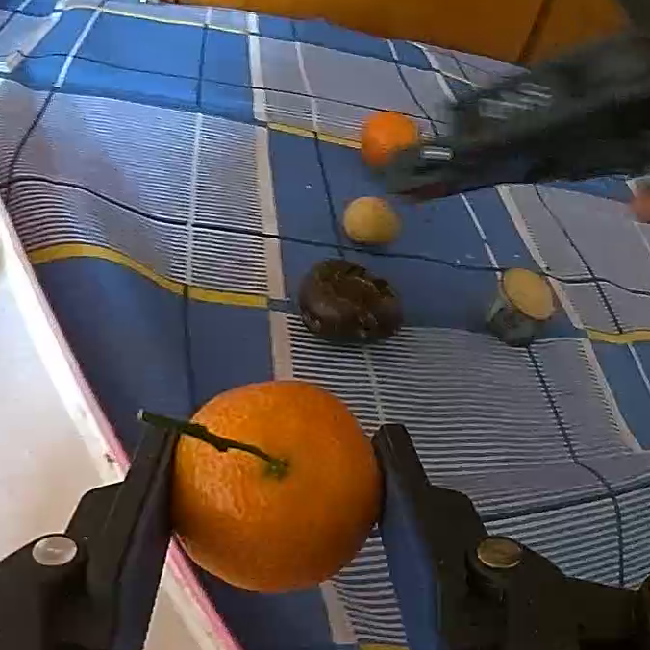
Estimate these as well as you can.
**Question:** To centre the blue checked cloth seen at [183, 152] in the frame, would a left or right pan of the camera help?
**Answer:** Left.

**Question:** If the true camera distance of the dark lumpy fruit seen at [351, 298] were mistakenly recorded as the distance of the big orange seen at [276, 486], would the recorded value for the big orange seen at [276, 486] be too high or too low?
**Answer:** Too high.

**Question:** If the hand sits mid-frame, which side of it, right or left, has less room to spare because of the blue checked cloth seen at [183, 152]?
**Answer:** Left.

